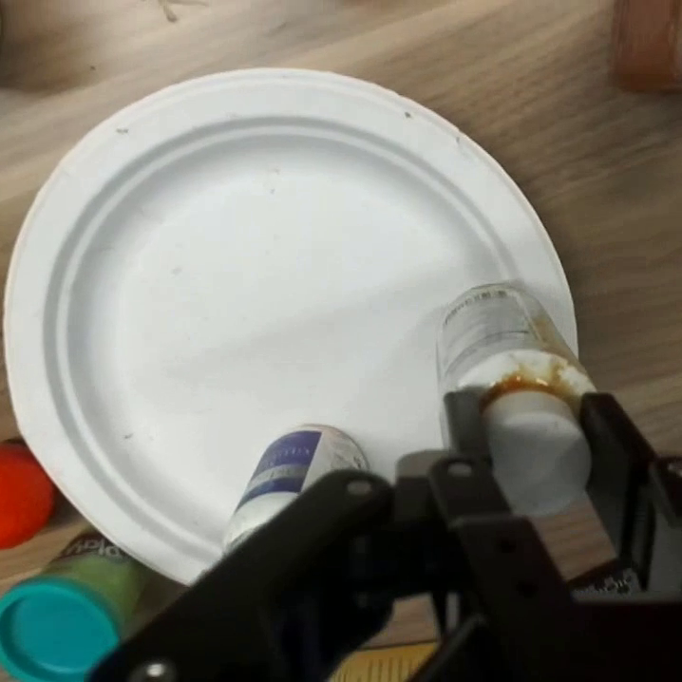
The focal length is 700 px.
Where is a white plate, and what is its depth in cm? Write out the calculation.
Location: (270, 217)
Endpoints: (29, 442), (479, 147)
Size in pixels = √((479 - 29)² + (442 - 147)²) = 538 px
True size ≈ 20.7 cm
Distance = focal length × true size / size in pixels = 700 × 20.7 / 538 = 26.9 cm
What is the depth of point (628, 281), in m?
0.270
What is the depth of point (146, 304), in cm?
27.6
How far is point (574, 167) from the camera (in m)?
0.257
